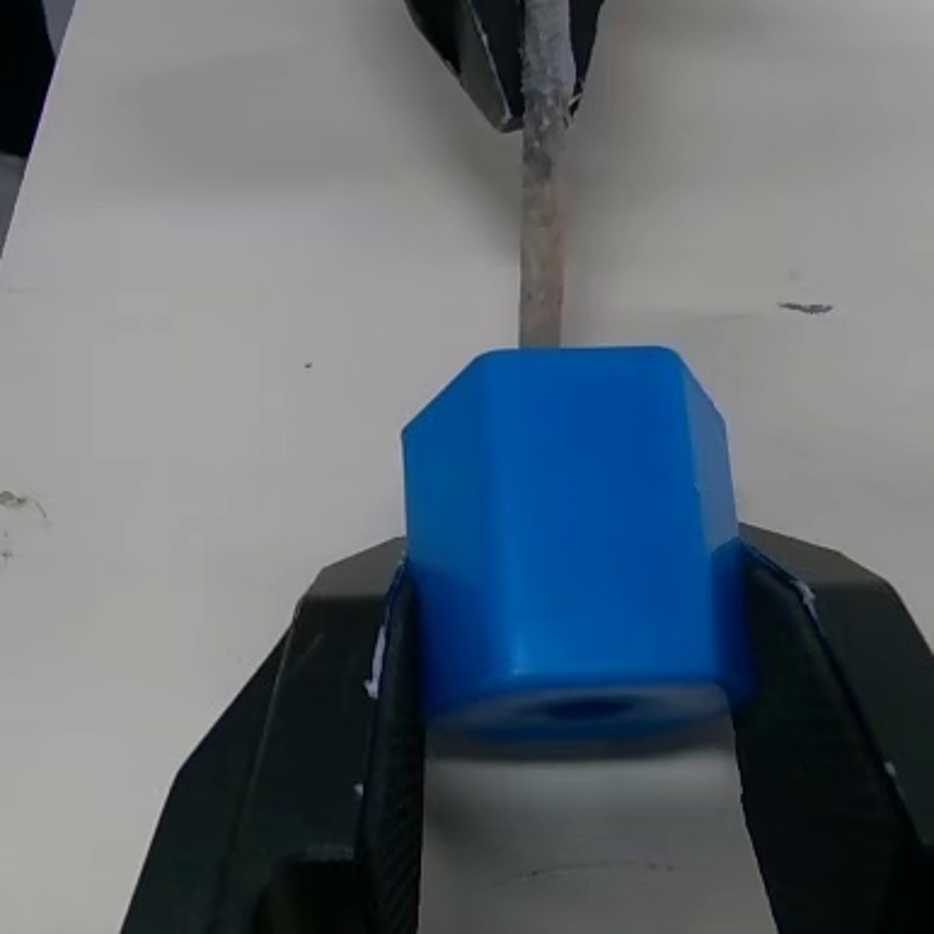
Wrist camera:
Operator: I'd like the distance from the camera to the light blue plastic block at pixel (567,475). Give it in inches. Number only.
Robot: 3.1
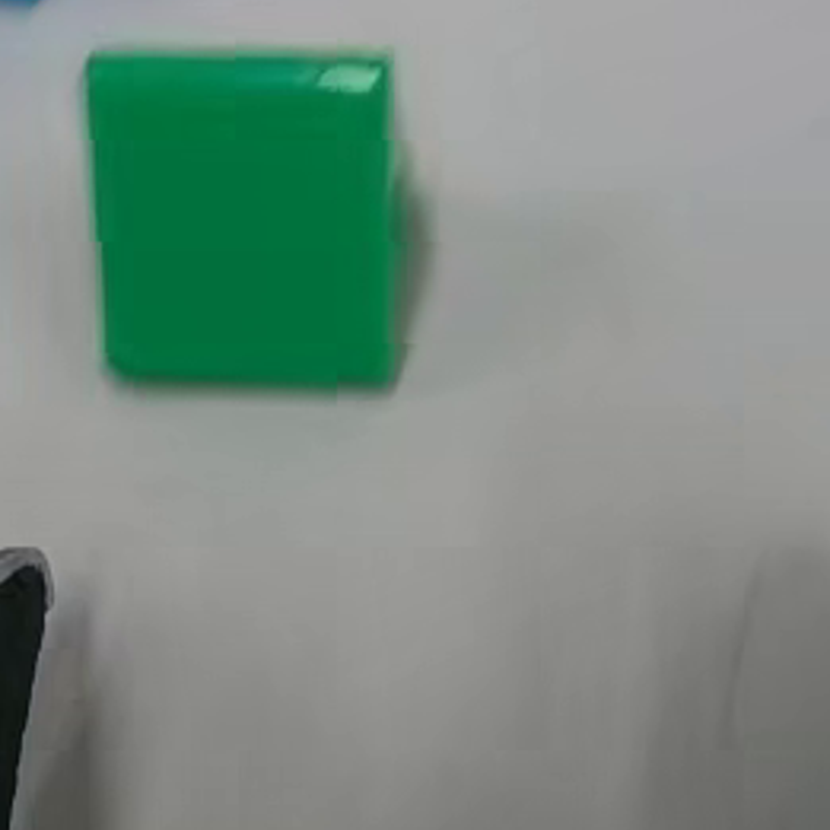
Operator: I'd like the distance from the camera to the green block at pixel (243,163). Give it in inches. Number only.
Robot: 4.5
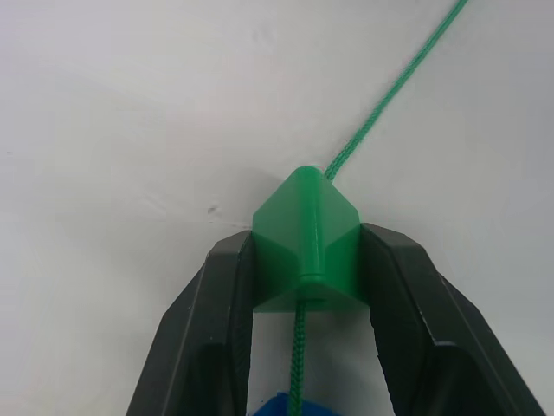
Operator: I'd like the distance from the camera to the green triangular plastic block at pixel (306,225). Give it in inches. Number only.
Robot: 3.0
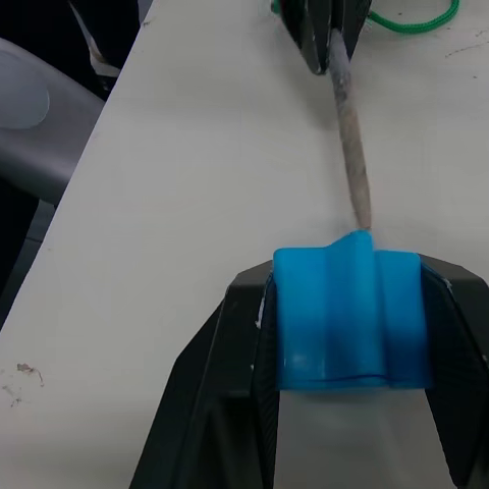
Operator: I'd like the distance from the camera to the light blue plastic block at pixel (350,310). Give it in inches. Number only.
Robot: 3.0
